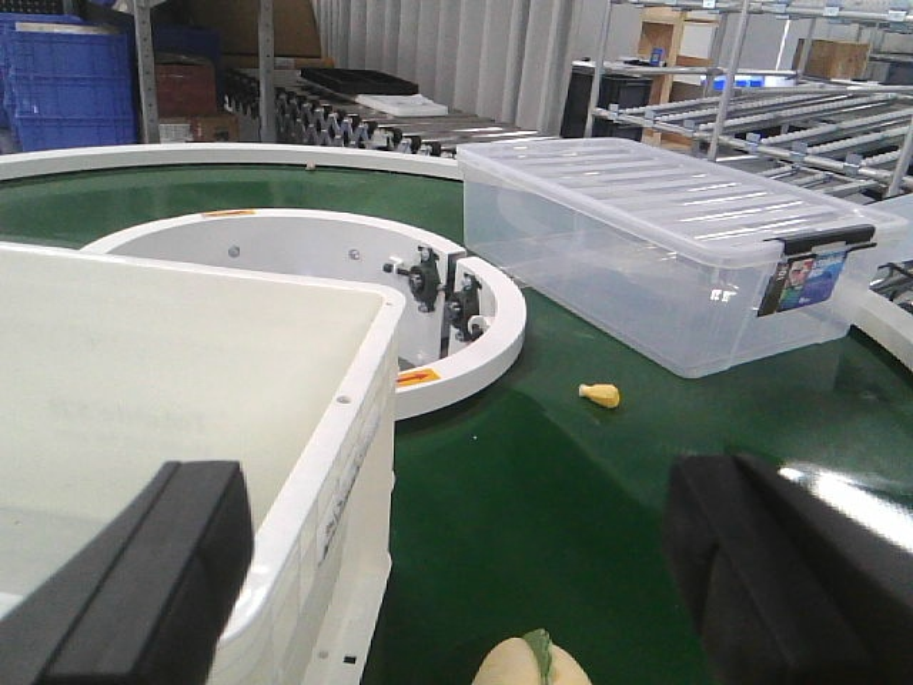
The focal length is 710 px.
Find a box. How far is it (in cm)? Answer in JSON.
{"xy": [674, 250], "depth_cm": 80.6}
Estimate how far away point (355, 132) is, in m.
2.56
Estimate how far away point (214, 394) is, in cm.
50.1
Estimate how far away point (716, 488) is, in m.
0.11
